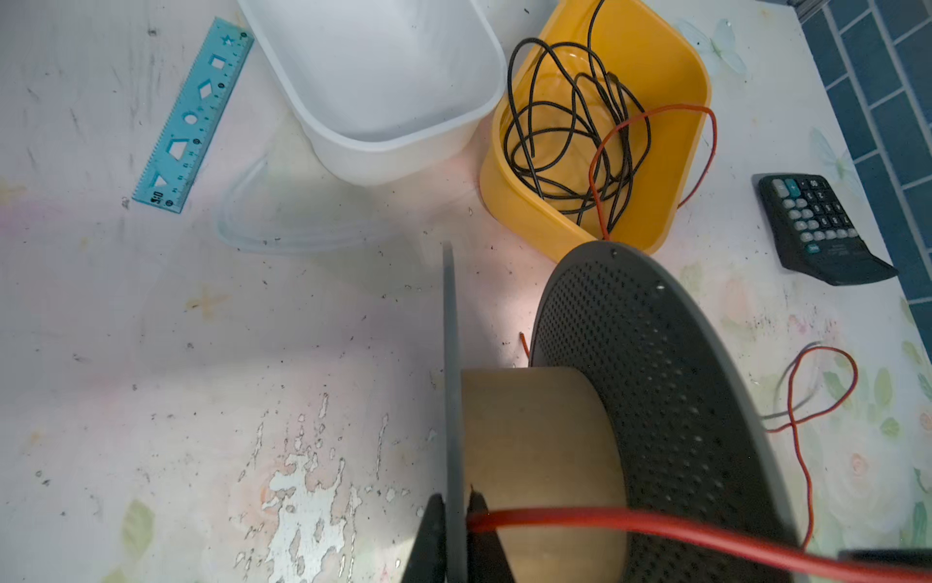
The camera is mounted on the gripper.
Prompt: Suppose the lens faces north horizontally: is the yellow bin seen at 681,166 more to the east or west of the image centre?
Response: East

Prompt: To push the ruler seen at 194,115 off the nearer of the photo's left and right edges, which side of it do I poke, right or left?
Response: Right

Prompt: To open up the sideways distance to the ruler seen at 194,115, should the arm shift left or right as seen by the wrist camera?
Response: Right

